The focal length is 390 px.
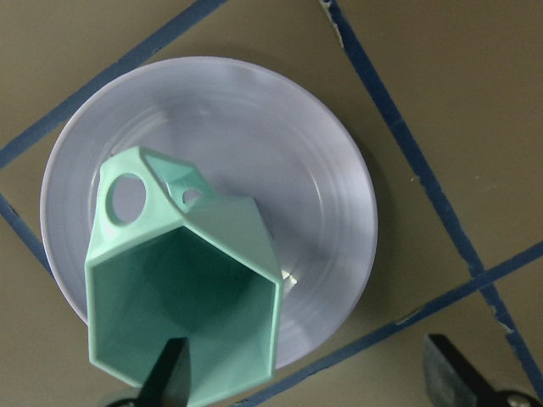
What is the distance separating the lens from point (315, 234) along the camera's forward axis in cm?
25.2

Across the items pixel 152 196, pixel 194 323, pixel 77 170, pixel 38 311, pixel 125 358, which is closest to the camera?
pixel 152 196

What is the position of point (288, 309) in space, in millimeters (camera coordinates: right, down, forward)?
(10, 70, 263)

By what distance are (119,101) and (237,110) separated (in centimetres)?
6.7

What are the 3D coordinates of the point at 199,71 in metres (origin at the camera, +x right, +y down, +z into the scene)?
(-0.040, -0.073, 0.215)

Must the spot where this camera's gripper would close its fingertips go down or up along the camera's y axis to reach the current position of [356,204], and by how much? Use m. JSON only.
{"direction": "up", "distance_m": 0.058}

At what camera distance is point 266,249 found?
0.563ft

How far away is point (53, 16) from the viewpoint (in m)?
0.229

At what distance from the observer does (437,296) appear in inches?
10.47

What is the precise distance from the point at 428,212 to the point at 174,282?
163mm

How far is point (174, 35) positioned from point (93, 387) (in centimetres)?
25.8

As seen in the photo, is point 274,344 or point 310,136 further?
point 310,136

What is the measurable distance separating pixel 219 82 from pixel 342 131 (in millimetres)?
74

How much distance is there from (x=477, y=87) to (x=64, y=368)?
0.340 m

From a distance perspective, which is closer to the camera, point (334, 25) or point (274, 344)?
point (274, 344)

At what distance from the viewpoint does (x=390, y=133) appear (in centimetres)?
23.9

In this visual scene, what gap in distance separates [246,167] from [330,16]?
9.9 cm

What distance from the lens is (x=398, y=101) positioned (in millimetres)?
234

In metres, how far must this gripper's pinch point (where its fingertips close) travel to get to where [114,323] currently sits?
0.084

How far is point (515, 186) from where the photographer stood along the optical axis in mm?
245

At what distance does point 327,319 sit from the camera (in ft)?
0.813

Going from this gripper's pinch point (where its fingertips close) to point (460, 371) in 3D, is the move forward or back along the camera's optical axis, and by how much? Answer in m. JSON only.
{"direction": "back", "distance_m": 0.043}

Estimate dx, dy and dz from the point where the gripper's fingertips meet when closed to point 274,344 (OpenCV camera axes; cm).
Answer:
(-1.2, 0.0, 0.0)

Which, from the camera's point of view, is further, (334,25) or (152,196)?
(334,25)

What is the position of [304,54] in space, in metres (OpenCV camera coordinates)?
(0.018, -0.087, 0.228)

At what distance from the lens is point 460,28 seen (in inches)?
8.75

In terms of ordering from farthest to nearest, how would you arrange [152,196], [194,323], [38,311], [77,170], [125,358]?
1. [38,311]
2. [77,170]
3. [194,323]
4. [125,358]
5. [152,196]
